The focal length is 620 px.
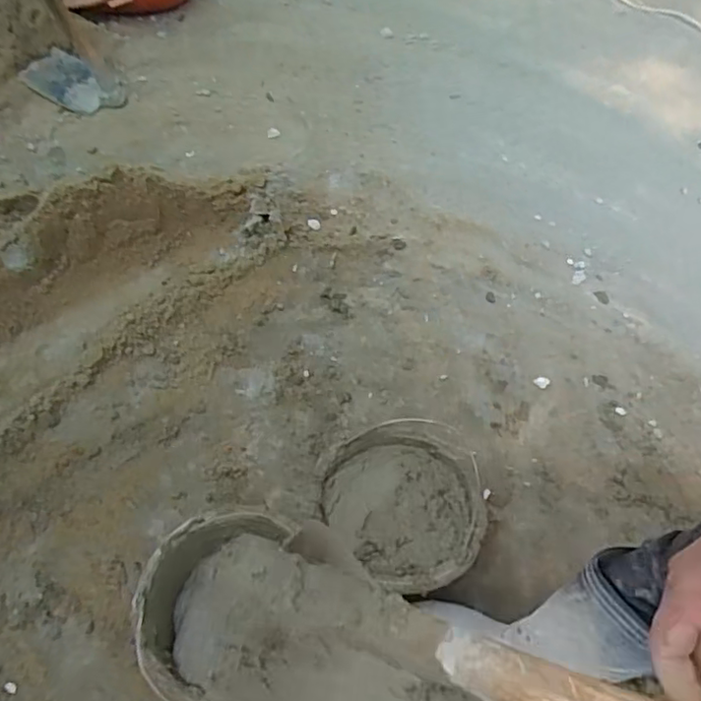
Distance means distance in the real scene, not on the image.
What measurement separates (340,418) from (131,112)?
1.074 m

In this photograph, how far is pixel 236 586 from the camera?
18.40 inches

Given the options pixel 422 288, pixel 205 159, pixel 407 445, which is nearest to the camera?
pixel 407 445

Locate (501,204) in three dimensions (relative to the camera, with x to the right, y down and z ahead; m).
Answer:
(0.373, -0.361, 1.542)

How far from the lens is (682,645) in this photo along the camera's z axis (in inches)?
13.66

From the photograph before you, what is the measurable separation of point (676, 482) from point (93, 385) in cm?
108.5

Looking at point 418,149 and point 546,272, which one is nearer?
point 546,272

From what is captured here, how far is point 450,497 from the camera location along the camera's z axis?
925 millimetres

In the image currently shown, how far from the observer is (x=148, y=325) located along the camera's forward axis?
4.104 feet

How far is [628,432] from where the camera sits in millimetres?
1168

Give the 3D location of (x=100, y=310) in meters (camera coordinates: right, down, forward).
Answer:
(-0.518, -0.083, 1.298)

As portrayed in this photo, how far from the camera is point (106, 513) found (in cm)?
104.8

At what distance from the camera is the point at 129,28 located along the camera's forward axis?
184.6 cm

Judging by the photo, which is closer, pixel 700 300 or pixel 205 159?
pixel 700 300

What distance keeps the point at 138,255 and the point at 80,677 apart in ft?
2.700

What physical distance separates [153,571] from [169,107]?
1296 millimetres

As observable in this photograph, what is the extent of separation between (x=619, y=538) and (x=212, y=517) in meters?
0.673

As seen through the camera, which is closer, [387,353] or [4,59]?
[387,353]

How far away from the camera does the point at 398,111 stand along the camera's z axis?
5.737 feet

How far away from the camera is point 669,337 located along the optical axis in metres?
1.306

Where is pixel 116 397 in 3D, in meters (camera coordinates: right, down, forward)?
(-0.443, 0.089, 1.184)

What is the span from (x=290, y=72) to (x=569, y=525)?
1.445 metres

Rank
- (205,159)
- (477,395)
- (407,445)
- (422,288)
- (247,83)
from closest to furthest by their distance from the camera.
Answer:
(407,445)
(477,395)
(422,288)
(205,159)
(247,83)
